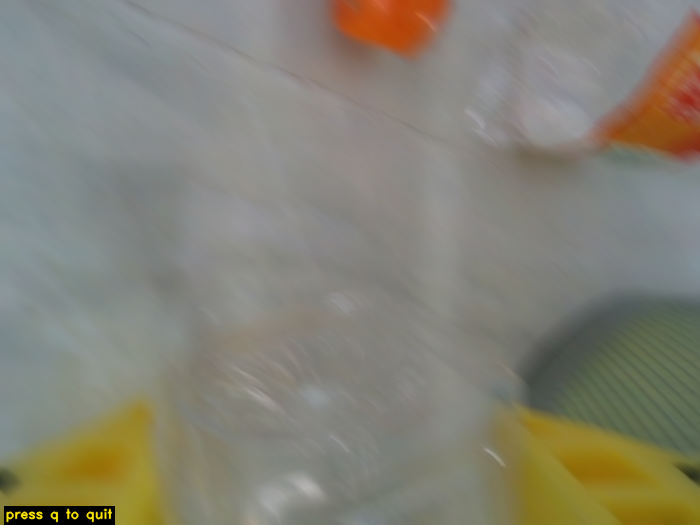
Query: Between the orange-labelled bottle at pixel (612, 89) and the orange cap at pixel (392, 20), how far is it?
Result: about 56 mm
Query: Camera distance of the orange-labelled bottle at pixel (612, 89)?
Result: about 103 mm
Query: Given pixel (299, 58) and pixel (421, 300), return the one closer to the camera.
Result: pixel (299, 58)
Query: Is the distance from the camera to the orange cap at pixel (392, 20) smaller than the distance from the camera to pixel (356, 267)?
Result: yes
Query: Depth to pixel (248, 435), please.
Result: about 77 mm
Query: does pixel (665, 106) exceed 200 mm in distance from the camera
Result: no
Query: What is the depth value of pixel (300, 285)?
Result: about 114 mm
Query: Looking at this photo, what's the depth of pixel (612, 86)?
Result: about 102 mm
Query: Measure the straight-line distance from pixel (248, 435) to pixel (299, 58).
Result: about 88 mm
